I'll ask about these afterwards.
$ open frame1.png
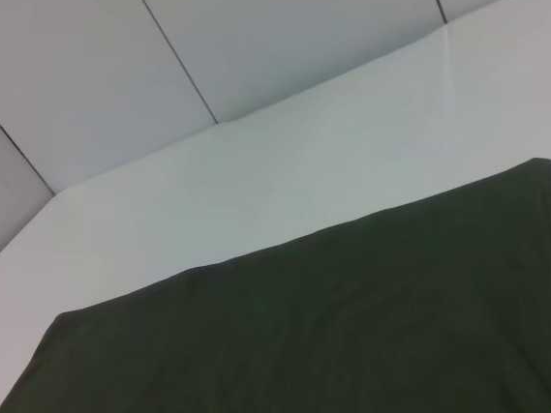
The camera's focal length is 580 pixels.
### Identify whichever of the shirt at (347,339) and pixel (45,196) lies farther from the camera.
pixel (45,196)

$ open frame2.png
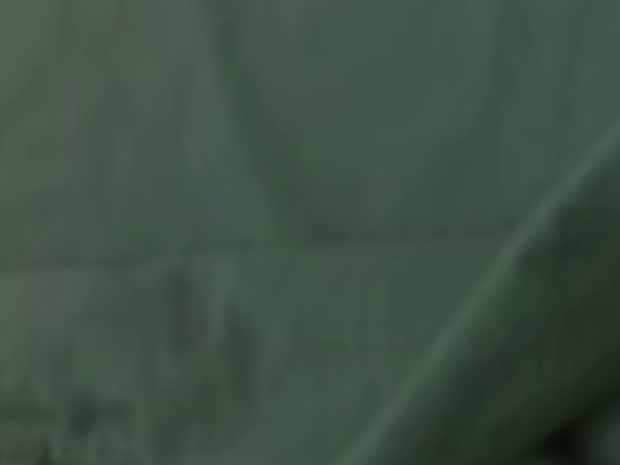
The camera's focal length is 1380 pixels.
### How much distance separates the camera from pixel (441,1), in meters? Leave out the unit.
0.318

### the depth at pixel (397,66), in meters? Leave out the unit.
0.317

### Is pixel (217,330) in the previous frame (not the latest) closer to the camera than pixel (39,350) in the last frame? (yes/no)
no

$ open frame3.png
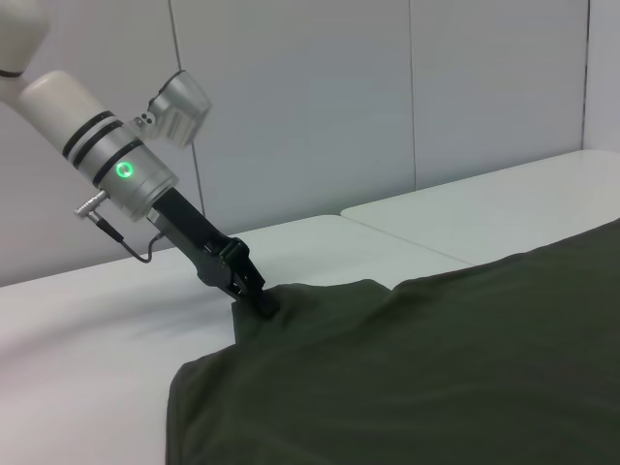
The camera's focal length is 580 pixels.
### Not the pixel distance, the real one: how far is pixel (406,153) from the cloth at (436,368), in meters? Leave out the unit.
0.612

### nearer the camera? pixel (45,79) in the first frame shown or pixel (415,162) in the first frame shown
pixel (415,162) in the first frame shown

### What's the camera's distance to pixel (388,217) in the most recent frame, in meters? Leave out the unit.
0.877

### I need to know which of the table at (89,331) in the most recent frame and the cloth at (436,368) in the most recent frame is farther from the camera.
table

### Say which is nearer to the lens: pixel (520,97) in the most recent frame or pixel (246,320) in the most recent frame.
pixel (246,320) in the most recent frame

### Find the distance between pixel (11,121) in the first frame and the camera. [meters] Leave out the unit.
1.067

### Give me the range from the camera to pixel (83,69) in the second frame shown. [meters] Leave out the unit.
0.382

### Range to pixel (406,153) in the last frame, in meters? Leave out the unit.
1.010

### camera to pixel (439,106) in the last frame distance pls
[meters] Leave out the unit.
1.014

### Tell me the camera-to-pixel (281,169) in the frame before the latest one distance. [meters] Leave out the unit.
0.324

